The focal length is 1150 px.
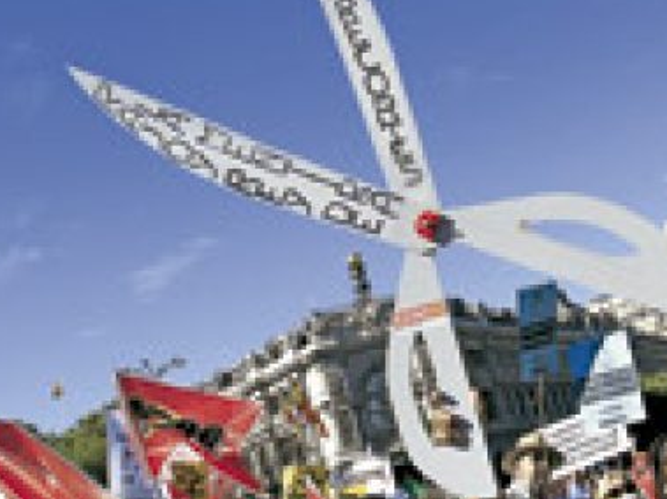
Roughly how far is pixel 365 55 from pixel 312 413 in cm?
2262

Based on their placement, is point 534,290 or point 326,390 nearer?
point 534,290

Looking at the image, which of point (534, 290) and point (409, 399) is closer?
point (409, 399)

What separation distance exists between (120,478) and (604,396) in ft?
14.6

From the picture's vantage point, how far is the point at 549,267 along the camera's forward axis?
299cm

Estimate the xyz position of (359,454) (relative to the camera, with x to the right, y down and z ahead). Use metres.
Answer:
(1.79, 13.81, 77.36)

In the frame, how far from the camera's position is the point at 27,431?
4.16m

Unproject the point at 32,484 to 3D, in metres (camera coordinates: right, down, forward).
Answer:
(-0.98, 0.77, 3.82)

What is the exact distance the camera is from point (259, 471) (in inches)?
2676

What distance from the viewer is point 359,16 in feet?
10.7

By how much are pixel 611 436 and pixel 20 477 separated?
3.59 meters

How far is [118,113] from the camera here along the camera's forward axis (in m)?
3.26

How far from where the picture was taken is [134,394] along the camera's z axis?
8631mm

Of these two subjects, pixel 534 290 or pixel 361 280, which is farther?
pixel 361 280

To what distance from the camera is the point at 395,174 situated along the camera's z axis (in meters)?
3.14

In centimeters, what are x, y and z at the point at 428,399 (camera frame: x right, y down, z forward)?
(25, 39, 298)

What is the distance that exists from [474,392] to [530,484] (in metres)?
2.81

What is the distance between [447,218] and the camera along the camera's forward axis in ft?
10.1

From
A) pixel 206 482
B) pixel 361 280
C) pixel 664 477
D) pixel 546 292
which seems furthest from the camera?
pixel 361 280

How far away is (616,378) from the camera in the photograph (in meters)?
6.73

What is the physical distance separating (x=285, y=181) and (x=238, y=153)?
0.15 metres

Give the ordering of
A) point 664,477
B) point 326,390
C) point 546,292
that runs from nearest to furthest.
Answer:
point 664,477 → point 546,292 → point 326,390

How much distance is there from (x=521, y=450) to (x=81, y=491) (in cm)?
233
